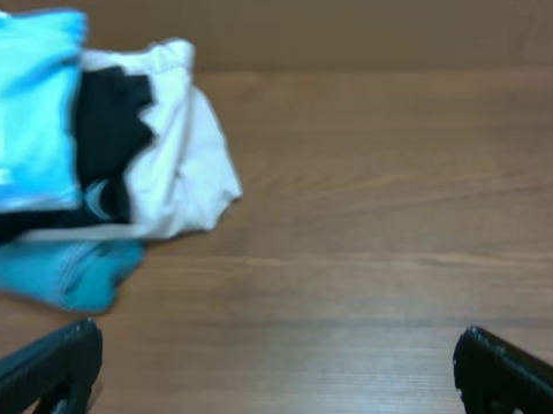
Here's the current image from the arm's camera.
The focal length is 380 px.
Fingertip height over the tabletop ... 0.245 meters
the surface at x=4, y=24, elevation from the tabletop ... 0.182 meters
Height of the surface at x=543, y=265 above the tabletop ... 0.000 meters
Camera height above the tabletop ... 0.340 meters
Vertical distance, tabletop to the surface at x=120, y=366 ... 0.000 meters
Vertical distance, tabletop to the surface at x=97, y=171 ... 0.088 meters
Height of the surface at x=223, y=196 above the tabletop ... 0.016 meters
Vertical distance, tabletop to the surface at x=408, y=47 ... 0.035 meters
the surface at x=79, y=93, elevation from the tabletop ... 0.130 meters
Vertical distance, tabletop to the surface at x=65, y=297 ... 0.035 meters
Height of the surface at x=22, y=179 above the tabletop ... 0.132 meters
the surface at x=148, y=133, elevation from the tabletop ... 0.093 meters
